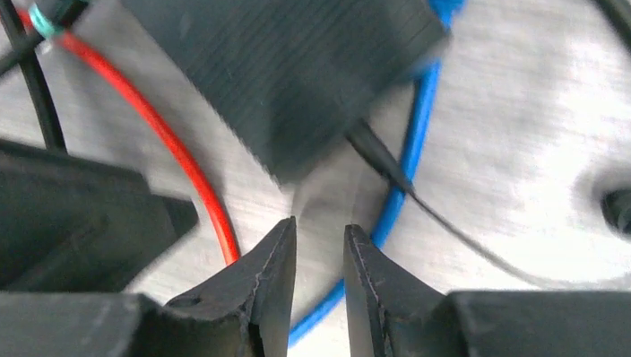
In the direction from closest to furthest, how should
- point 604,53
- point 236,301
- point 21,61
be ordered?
point 236,301
point 604,53
point 21,61

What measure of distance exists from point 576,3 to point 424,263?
10.3 cm

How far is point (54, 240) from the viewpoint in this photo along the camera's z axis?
10.6cm

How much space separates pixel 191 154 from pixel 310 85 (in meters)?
0.071

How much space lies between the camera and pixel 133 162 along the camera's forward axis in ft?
0.562

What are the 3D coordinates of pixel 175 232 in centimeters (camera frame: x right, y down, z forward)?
(-5.0, 2.0, 14.0)

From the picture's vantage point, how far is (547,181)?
0.135 m

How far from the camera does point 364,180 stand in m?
0.150

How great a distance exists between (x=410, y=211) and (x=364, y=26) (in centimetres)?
7.1

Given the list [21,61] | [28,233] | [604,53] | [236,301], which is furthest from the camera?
[21,61]

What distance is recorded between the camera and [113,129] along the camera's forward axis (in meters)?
0.170

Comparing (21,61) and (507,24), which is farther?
(21,61)

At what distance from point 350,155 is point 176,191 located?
0.078 m

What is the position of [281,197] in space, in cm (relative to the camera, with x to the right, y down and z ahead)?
(-1.4, 0.8, 15.9)

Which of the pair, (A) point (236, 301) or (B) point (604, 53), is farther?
(B) point (604, 53)

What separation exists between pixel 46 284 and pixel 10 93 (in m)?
0.118

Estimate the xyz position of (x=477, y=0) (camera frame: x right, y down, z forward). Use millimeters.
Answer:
(54, -59, 128)

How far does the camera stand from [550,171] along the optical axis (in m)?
0.134

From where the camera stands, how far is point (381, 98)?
0.375 feet

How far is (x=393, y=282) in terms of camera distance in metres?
0.086

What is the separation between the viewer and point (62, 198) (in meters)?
0.106

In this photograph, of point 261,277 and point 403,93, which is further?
point 403,93

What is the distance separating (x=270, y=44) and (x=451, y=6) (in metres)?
0.059
